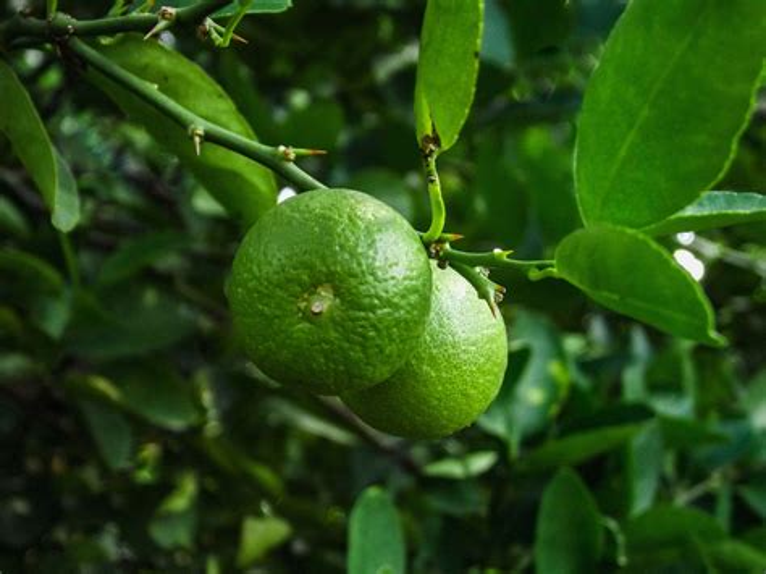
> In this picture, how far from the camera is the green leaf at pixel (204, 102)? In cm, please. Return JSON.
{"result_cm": 46.1}
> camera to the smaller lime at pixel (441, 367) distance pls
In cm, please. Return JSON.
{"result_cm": 42.2}
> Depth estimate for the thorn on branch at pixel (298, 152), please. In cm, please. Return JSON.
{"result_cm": 43.0}
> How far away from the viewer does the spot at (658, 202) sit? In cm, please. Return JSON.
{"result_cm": 41.5}
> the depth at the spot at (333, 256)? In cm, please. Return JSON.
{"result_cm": 40.4}
